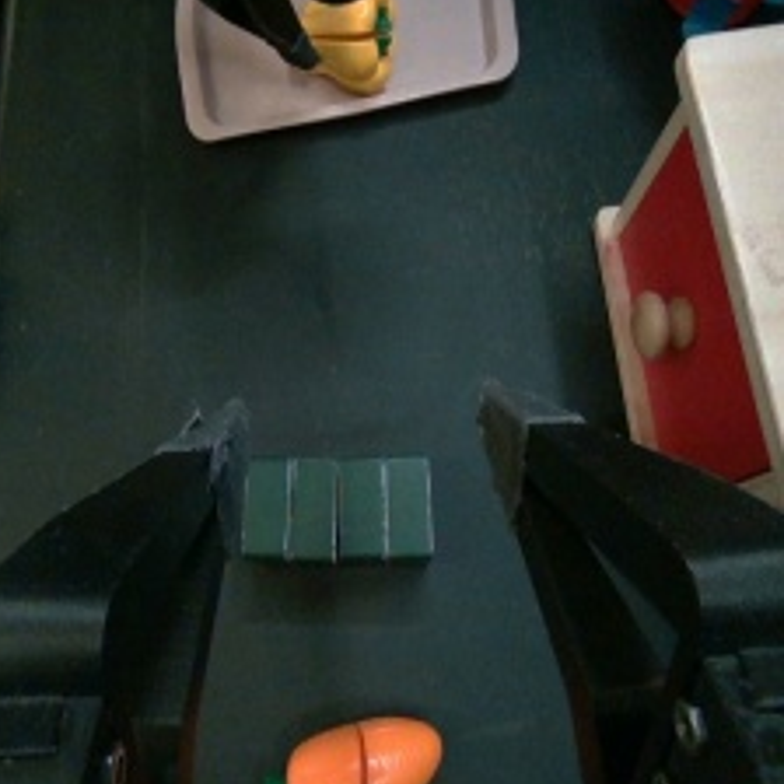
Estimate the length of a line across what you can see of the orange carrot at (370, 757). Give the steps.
Real size ≈ 6.6 cm
Edges: (288, 757), (442, 757)
Size in pixels = 442 - 288 = 154 px
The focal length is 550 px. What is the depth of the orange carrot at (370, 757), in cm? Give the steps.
Distance from the camera = focal length · real size / size in pixels = 550 · 6.6 / 154 = 23.6 cm
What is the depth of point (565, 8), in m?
0.37
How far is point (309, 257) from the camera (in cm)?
33.1
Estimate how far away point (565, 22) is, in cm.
36.9
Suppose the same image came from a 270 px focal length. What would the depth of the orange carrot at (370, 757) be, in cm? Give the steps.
Distance from the camera = focal length · real size / size in pixels = 270 · 6.6 / 154 = 11.6 cm
